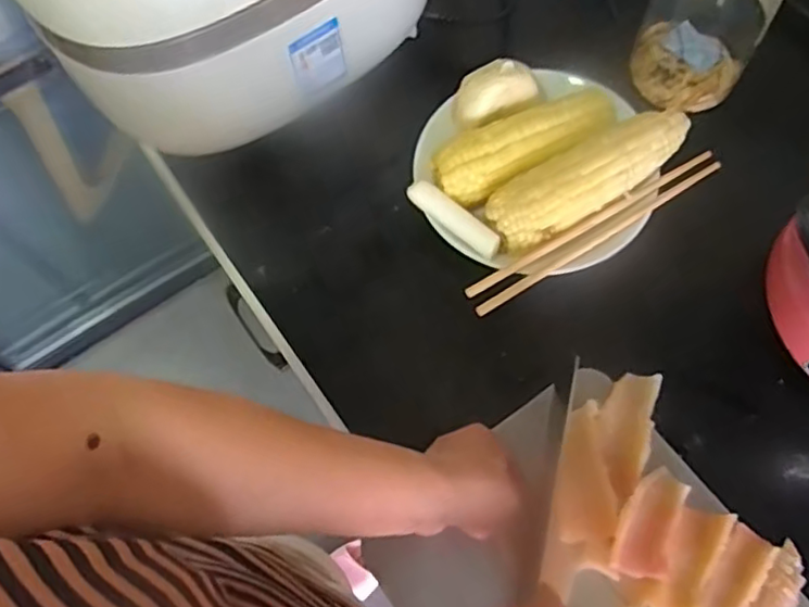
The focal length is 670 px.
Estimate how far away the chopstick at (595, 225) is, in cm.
52.8
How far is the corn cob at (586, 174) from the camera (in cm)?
52.4
